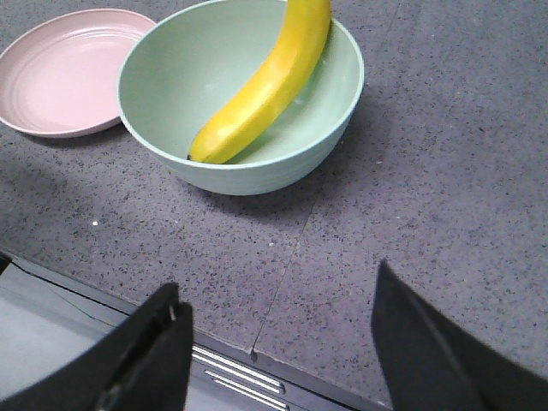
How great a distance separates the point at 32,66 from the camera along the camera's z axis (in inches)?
19.19

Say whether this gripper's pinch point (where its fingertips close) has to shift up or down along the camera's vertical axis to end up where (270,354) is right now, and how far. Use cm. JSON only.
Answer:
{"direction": "down", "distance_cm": 8.4}

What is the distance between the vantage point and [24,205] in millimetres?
395

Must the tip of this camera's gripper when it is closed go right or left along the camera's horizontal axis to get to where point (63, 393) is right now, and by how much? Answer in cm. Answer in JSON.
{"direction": "left", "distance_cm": 3.5}

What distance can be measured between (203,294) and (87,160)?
0.189m

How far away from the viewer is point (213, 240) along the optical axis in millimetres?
363

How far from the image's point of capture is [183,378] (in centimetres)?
10.9

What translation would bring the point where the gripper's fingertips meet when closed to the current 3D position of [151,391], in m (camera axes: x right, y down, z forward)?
(-0.028, 0.009, -0.029)

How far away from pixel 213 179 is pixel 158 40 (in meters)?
0.156

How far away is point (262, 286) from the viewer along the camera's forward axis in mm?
338

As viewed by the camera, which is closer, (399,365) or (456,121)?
(399,365)

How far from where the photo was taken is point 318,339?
31.3 centimetres

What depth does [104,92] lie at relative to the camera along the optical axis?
0.465 m

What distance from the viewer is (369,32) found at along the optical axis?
0.500 meters

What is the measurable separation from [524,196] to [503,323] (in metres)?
0.119

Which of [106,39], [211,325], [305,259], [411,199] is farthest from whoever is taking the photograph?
[106,39]

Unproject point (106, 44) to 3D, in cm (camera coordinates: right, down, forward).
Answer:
(-19.6, -17.9, 50.5)

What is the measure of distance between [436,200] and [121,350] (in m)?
0.339

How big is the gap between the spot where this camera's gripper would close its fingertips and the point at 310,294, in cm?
22.2

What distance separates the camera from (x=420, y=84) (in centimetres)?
44.9

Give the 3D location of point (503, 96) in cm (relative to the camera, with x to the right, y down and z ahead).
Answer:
(23.5, -10.1, 43.2)

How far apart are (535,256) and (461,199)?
7.1 cm

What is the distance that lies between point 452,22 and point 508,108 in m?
0.142

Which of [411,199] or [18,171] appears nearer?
[411,199]

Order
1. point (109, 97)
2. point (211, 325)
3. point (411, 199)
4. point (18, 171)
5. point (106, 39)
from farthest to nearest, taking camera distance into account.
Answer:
point (106, 39)
point (109, 97)
point (18, 171)
point (411, 199)
point (211, 325)

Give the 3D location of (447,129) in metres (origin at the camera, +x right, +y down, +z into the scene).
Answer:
(0.171, -0.064, 0.413)

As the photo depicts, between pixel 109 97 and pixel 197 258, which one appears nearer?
pixel 197 258
